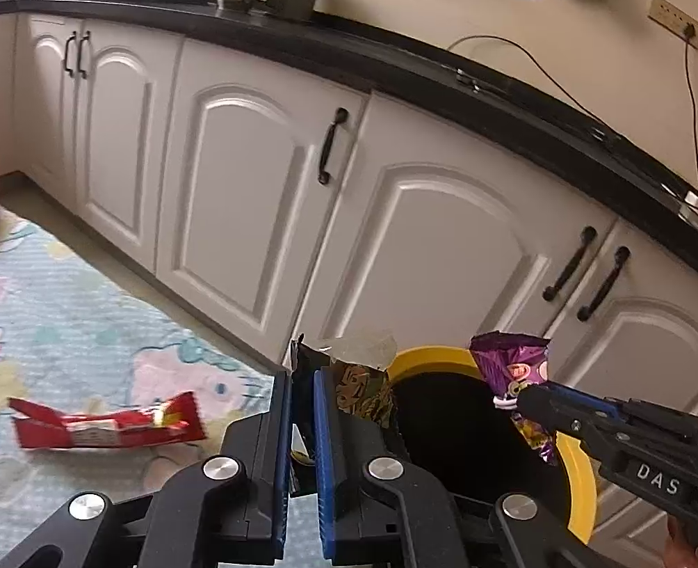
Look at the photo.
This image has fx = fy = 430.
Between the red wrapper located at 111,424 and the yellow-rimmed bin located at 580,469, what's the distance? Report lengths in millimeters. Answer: 431 mm
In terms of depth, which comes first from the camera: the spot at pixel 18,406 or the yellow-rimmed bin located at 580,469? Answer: the spot at pixel 18,406
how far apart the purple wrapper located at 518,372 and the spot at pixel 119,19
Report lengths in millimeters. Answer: 965 mm
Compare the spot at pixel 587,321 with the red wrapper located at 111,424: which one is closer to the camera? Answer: the red wrapper located at 111,424
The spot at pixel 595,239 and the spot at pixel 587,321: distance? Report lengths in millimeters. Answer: 127 mm
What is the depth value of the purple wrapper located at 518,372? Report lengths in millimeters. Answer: 222 mm
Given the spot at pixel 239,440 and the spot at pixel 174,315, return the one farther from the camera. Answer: the spot at pixel 174,315
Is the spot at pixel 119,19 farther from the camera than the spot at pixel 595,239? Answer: yes
